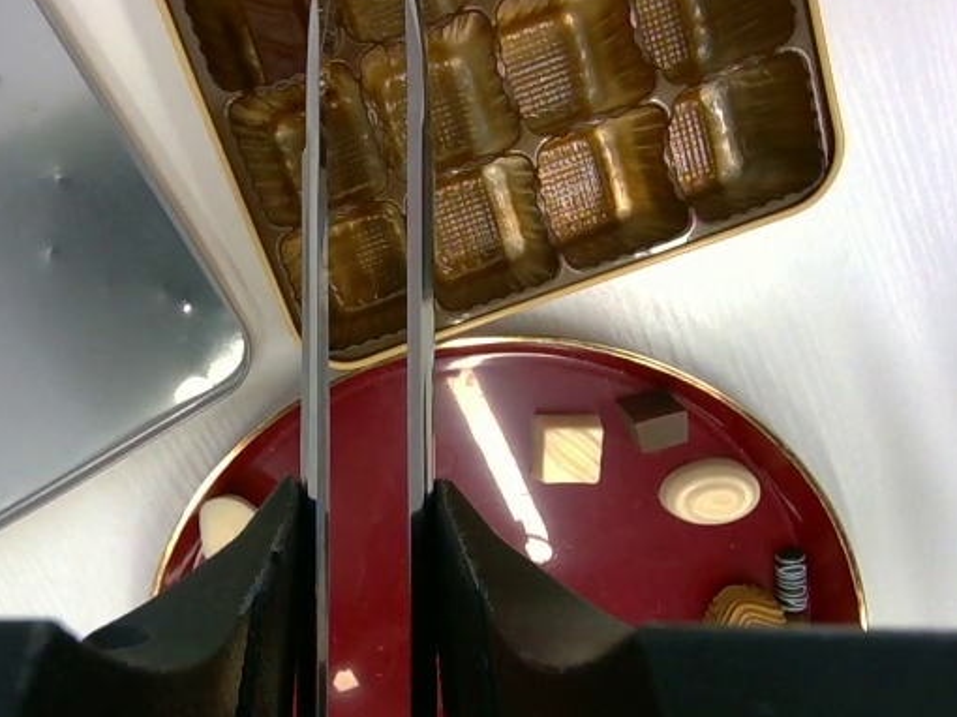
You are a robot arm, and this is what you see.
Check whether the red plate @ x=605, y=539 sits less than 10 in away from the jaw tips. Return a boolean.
True
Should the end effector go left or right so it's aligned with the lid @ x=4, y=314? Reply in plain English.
The side of the gripper that the lid @ x=4, y=314 is on is the left.
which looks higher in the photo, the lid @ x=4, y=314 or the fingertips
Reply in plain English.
In the photo, the lid @ x=4, y=314 appears higher than the fingertips.
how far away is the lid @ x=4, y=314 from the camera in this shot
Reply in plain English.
The distance from the camera to the lid @ x=4, y=314 comes out to 11.8 in.
